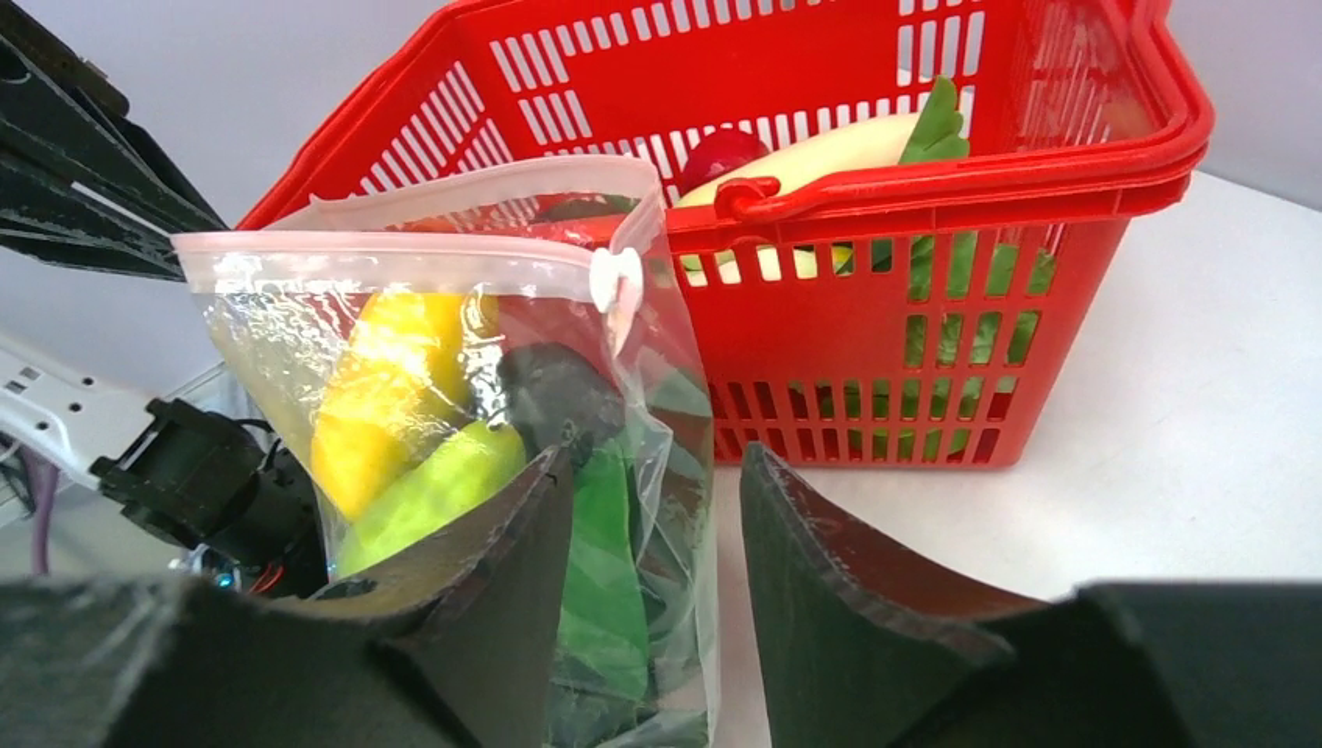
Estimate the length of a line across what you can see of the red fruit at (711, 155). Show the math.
Physical size ~ 6.2 cm
Opposite edges: (681, 170), (754, 135)
Apparent size = sqrt((754 - 681)**2 + (170 - 135)**2) = 81 px
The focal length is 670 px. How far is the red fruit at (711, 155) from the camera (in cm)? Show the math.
Distance = focal length * physical size / apparent size = 670 * 6.2 / 81 = 51.3 cm
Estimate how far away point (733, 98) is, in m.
0.530
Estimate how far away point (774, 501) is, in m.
0.109
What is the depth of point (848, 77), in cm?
49.8
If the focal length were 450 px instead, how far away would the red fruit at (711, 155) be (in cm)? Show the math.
Distance = focal length * physical size / apparent size = 450 * 6.2 / 81 = 34.4 cm
